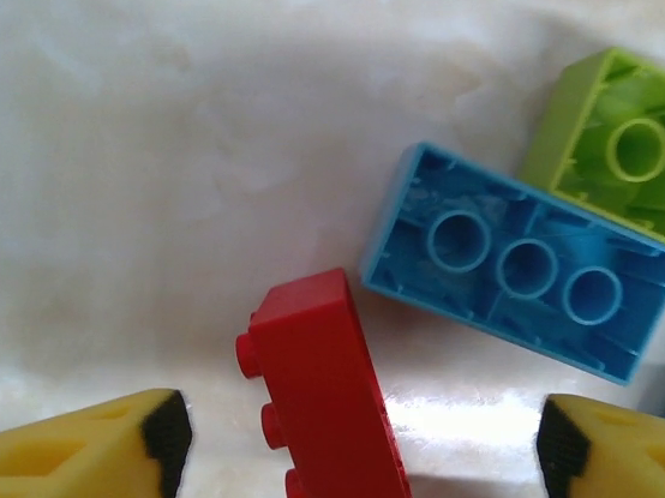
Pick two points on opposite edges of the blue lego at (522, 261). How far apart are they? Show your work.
True span ≈ 3.1 cm
Opposite edges: (494, 334), (549, 196)
Apparent span = sqrt((549 - 494)^2 + (334 - 196)^2) = 149 px
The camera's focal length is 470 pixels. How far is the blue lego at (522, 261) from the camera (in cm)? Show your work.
Depth = focal length * true span / apparent span = 470 * 3.1 / 149 = 9.8 cm
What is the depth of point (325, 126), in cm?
11.4
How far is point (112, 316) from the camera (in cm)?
11.6
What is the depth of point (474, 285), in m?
0.105
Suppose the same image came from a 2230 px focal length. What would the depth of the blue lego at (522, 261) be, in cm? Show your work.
Depth = focal length * true span / apparent span = 2230 * 3.1 / 149 = 46.4 cm
